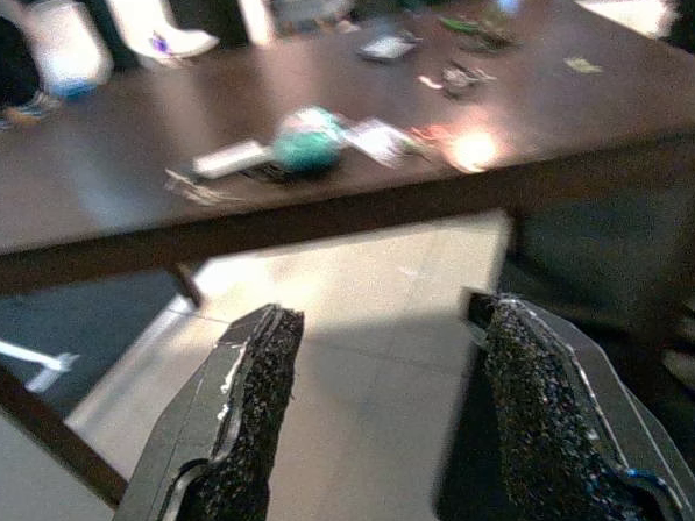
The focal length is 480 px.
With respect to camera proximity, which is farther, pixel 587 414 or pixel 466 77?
pixel 466 77

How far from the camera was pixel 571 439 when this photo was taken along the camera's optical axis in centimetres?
7.3

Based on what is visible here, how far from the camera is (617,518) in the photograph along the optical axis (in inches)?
2.50

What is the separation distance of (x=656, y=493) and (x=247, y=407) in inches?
2.32

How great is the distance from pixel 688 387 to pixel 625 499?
1102 millimetres

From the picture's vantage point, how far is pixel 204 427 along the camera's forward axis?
0.234ft

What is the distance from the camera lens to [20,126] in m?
0.940

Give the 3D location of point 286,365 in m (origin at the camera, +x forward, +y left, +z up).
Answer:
(0.099, 0.013, -0.022)

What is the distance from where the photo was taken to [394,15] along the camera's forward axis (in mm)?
973

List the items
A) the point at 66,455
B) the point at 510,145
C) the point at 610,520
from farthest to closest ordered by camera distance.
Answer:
the point at 66,455 → the point at 510,145 → the point at 610,520

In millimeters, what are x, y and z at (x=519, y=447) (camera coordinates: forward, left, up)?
(87, -31, -34)

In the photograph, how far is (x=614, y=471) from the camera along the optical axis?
2.55 inches

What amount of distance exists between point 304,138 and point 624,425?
0.450m

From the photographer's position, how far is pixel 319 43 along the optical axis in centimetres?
95.8

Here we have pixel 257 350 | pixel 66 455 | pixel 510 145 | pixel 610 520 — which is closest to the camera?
pixel 610 520

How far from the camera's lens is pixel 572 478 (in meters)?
0.070

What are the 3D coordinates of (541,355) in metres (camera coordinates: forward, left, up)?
(0.086, -0.035, -0.017)

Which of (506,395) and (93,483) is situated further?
(93,483)

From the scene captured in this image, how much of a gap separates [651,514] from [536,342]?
33 mm

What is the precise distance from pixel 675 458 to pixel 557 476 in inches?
0.64

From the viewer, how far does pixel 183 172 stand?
0.570 m

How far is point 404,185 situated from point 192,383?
0.401 m
